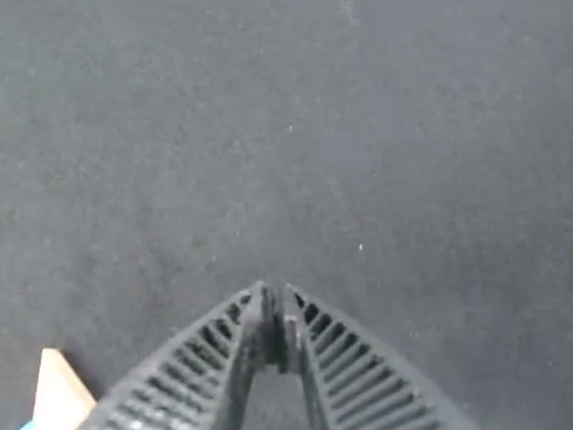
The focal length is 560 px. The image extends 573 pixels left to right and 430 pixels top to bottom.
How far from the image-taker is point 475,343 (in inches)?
6.62

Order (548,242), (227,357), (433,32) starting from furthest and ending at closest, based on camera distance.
(433,32) → (548,242) → (227,357)

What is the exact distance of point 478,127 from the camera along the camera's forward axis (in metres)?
0.184

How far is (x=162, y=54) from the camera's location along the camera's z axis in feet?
0.698

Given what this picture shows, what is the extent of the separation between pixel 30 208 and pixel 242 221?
0.078m

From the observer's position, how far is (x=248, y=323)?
11.5 centimetres

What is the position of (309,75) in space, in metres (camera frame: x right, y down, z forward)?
(0.008, -0.049, 0.200)

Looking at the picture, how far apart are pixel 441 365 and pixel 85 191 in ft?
0.445

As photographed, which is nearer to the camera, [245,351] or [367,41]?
[245,351]

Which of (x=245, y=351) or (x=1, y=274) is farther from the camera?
(x=1, y=274)

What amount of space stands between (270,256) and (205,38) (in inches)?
3.40

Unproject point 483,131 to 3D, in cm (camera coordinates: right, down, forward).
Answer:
(6.5, -2.8, 18.4)

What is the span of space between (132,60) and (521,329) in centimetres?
16.6

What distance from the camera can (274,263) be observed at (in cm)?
18.6

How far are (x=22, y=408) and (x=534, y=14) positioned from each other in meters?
0.218

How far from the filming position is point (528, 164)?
0.586ft

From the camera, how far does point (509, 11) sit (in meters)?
0.192

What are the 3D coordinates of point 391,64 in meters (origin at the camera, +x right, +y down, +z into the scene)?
(0.037, -0.053, 0.195)

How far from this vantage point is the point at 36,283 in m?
0.200

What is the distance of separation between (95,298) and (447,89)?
140mm

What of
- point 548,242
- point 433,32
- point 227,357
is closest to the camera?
point 227,357

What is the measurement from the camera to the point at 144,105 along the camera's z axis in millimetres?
209
